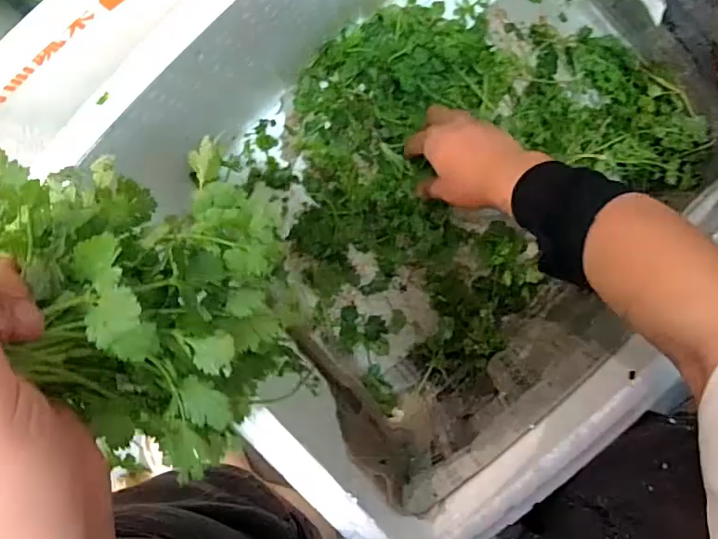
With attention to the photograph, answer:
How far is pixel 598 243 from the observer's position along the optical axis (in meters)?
0.34

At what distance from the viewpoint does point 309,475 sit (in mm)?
388

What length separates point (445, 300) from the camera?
0.64 meters

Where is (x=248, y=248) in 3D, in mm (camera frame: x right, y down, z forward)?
(-51, -10, 263)

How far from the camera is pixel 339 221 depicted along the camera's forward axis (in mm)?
634

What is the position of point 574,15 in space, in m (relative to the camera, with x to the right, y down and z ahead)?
(0.270, -0.313, 0.616)

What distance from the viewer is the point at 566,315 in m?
0.56

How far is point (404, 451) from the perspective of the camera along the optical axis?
55.2cm

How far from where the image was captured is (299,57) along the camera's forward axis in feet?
1.89

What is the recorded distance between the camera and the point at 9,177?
7.48 inches

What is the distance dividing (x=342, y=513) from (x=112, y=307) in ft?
0.89

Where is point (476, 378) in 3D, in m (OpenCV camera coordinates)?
(0.127, 0.114, 0.598)

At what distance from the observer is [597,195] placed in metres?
0.37

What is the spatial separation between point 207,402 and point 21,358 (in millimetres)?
88
